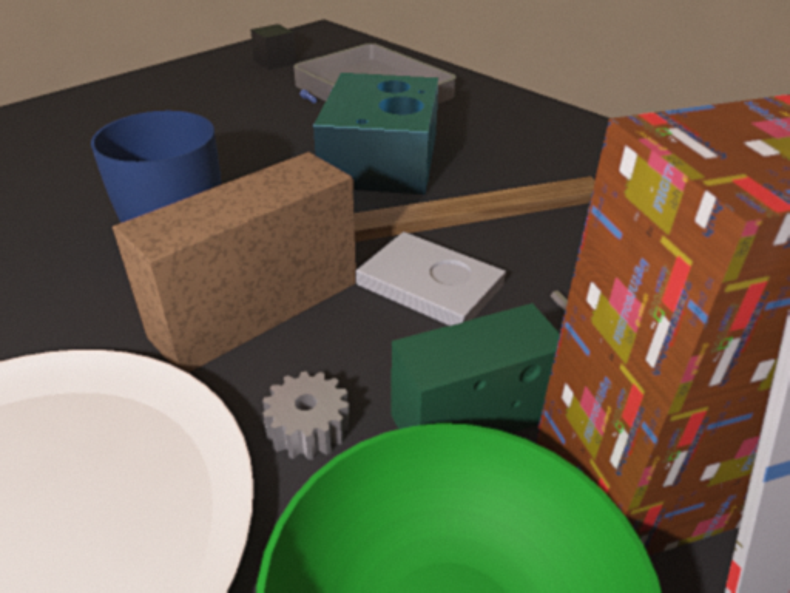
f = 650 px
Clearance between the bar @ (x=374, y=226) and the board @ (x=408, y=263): 1.6 cm
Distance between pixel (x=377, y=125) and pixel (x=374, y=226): 9.7 cm
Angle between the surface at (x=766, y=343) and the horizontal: 90°
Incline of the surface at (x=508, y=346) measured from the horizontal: 0°
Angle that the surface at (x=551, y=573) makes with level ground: 37°
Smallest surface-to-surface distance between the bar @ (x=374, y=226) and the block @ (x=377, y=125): 2.9 cm
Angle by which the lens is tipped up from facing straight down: 51°
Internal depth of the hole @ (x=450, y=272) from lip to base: 0.4 cm
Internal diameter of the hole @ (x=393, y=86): 3.3 cm
